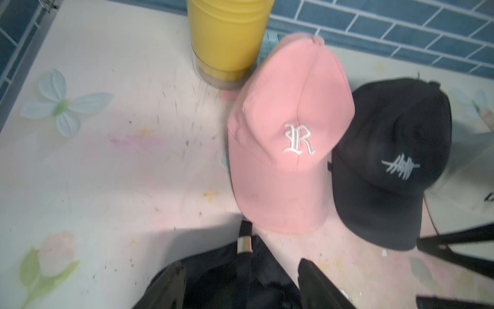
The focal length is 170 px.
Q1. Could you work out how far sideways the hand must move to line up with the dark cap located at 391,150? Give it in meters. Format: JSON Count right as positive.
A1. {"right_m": 0.223}

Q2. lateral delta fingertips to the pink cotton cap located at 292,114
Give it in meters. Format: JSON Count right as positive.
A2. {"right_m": 0.066}

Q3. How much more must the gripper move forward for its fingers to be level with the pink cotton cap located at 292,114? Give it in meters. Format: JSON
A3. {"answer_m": 0.166}

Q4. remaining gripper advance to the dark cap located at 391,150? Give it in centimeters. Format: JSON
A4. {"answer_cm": 17.5}

